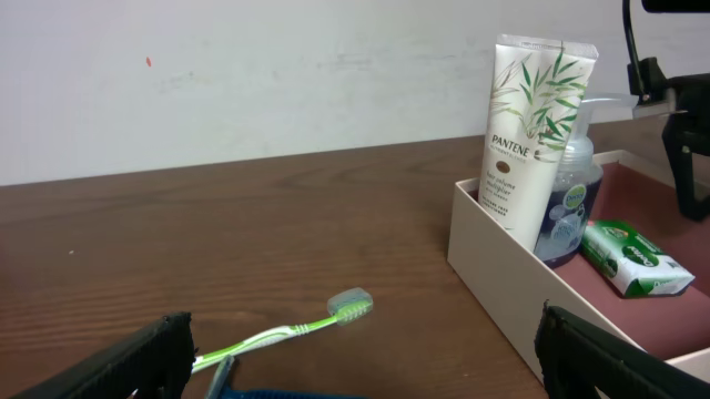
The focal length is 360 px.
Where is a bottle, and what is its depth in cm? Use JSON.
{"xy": [578, 178], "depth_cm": 30.2}
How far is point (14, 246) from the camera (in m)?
0.429
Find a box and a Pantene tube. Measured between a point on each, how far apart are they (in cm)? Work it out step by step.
Box: at (511, 282), depth: about 26.7 cm
Pantene tube: at (544, 67), depth: about 24.4 cm
Offset in the image plane: about 15.3 cm
Depth offset = 26.7 - 24.4 = 2.3 cm
Straight-line distance = sqrt(offset in the image plane^2 + depth offset^2) = sqrt(15.3^2 + 2.3^2) = 15.5 cm
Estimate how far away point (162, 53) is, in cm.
51.2
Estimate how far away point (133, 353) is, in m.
0.071
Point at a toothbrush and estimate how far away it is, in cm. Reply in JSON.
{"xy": [351, 304], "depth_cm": 31.8}
